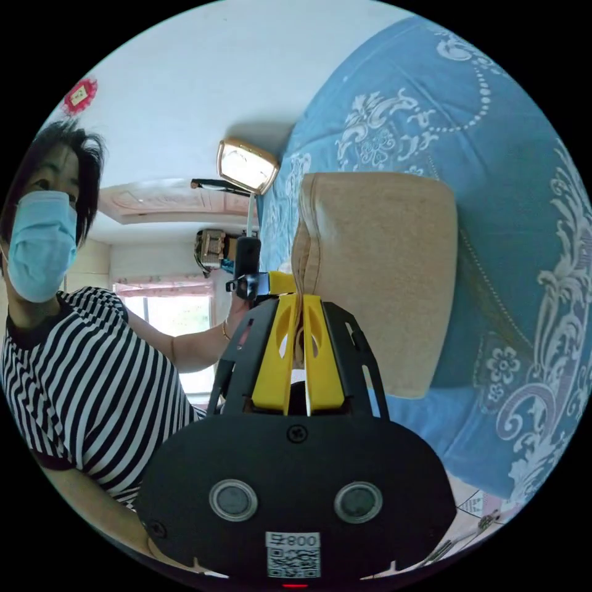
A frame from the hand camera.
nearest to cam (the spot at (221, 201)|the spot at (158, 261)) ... the spot at (221, 201)
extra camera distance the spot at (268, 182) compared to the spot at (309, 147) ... 1.5 ft
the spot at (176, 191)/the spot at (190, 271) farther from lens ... the spot at (190, 271)
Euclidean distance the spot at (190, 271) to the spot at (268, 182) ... 8.9 ft
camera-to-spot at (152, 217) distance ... 5.6 ft
